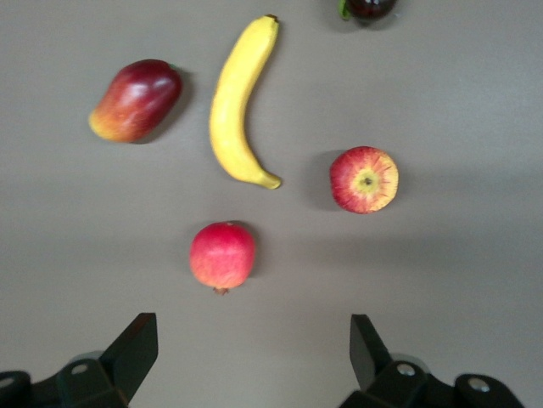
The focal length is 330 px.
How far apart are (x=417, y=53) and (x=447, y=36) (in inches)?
1.40

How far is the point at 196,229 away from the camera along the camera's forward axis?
0.435 metres

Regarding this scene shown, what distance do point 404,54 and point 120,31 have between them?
13.34 inches

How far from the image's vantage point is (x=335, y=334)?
441 mm

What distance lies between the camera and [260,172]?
39.3 cm

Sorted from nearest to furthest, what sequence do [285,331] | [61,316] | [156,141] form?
1. [156,141]
2. [285,331]
3. [61,316]

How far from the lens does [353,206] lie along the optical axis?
34.9cm

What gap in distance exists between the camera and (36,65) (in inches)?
16.38

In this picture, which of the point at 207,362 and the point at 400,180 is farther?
the point at 207,362

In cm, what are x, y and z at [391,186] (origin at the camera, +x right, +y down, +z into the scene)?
(12.1, -2.2, 33.8)

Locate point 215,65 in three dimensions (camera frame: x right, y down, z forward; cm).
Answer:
(-7.1, -17.2, 39.5)

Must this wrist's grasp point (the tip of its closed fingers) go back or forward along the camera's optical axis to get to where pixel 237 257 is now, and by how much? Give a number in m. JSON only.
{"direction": "forward", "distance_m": 0.206}

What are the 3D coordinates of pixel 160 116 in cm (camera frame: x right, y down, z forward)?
(-13.1, -10.5, 37.8)

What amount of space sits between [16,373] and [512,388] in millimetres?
545

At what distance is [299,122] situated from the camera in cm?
39.7

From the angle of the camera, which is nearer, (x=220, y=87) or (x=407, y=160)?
(x=220, y=87)

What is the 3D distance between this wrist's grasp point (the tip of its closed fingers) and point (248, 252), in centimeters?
21.7

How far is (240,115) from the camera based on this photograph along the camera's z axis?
0.373 metres

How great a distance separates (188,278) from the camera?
44.9 cm

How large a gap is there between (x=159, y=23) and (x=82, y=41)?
0.102 m

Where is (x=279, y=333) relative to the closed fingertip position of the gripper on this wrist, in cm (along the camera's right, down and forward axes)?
(1.8, 11.0, 28.5)

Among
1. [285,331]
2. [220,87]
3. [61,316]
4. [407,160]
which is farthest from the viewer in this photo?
[61,316]

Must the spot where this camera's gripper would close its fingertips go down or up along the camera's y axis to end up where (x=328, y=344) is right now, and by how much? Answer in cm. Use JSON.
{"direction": "down", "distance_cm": 12.4}

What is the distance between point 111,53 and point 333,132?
29.0 centimetres

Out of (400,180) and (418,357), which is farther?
(418,357)

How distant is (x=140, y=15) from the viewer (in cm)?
39.3

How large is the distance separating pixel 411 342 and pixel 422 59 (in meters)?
0.351
